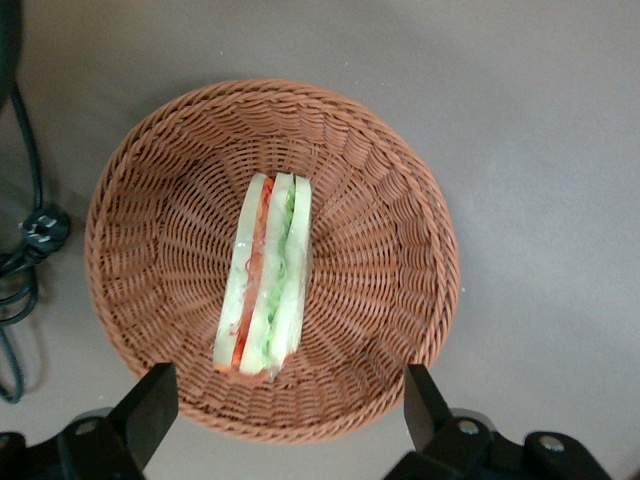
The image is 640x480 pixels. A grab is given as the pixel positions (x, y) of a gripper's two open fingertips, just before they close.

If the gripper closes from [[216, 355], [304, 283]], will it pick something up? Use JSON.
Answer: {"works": false, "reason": "slips"}

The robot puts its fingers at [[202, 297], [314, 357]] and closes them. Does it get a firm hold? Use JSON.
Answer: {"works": true}

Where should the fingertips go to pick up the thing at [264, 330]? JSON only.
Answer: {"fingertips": [[199, 320], [320, 321]]}

